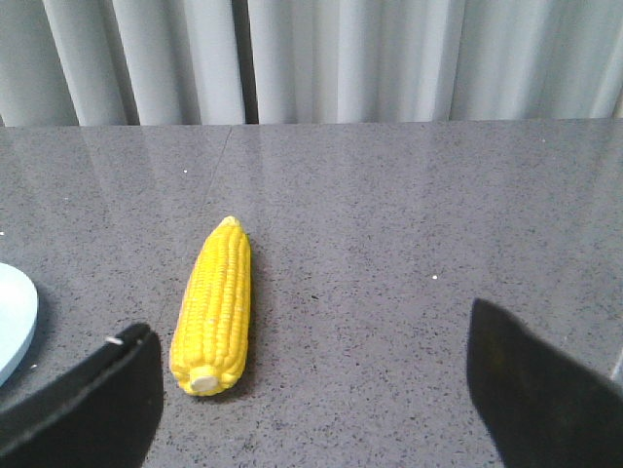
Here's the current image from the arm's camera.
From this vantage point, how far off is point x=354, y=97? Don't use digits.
six hundred seventy-two millimetres

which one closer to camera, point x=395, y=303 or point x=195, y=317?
point x=195, y=317

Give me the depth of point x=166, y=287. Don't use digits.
four hundred thirteen millimetres

